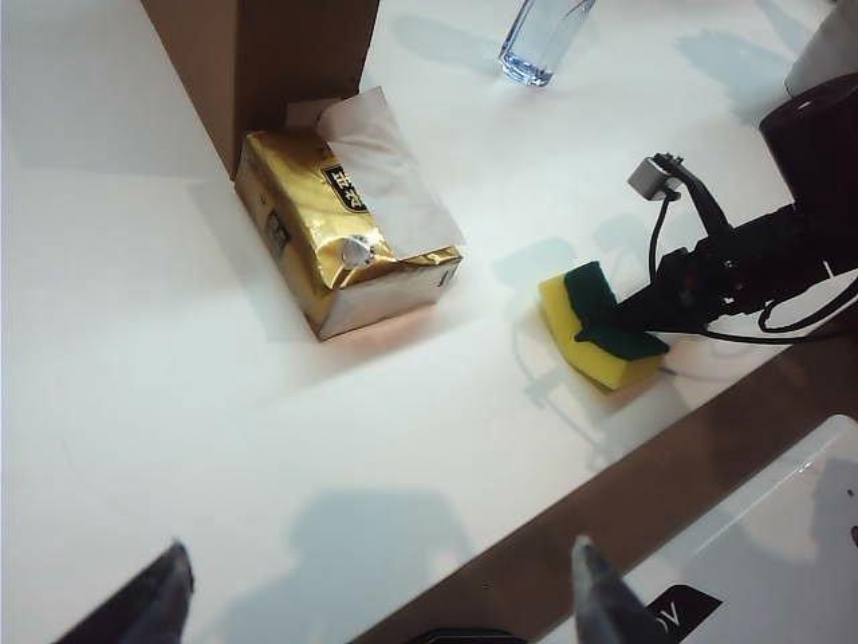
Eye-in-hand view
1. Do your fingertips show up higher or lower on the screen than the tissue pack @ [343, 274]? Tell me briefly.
The fingertips are lower in the photo.
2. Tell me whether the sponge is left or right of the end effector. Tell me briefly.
Right, as far as I can tell.
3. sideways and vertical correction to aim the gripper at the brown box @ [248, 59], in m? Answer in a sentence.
Move 0.108 m to the left and 0.040 m up.
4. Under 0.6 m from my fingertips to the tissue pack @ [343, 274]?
yes
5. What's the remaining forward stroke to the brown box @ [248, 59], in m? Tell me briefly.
0.330 m ahead.
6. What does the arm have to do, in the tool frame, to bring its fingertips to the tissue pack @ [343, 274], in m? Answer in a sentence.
The TCP reaches the tissue pack @ [343, 274] after a tool-frame translation of 0.052 m to the left, 0.072 m down and 0.270 m forward.
